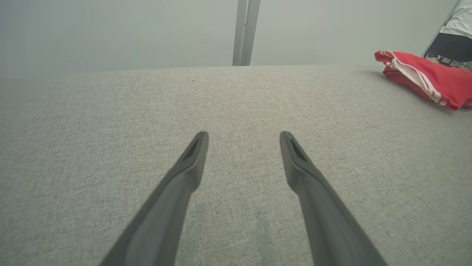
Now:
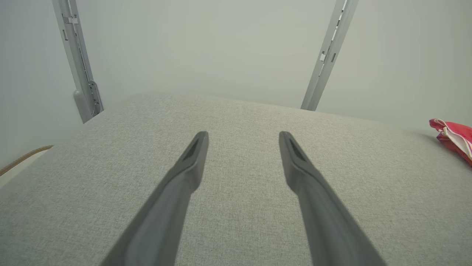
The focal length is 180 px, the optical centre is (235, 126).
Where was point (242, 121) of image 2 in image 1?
[125, 110]
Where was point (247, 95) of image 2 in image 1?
[160, 59]
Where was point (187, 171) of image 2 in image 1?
on the gripper
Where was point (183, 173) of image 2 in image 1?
on the gripper
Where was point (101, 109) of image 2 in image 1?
out of view
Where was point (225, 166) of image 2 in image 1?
[67, 242]
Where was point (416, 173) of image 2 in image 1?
[385, 128]
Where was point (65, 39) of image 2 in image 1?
out of view
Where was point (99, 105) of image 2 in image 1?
out of view
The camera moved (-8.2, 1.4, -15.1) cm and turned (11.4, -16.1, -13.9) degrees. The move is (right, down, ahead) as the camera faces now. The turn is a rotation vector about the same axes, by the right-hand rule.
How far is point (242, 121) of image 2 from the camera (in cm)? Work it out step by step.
In image 1: (125, 110)
Lens distortion: small
Corrected for the turn = (125, 110) rotated by (-11.4, 16.1, 13.9) degrees = (188, 128)
Shift in x = 188 - 242 = -54 px
Pixels from centre = 188 - 235 = -47 px
Depth = (focal length * move right - pixels from centre * move ahead) / shift = (180 * (-8.2) - (-47) * (-15.1)) / (-54) = (-1476 - 709.7) / (-54) = -2185.7 / (-54) = 40.5 cm
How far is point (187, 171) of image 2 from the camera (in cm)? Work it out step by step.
In image 1: it moves with the camera, so can't triangulate
Estimated depth ~ 7.7 cm
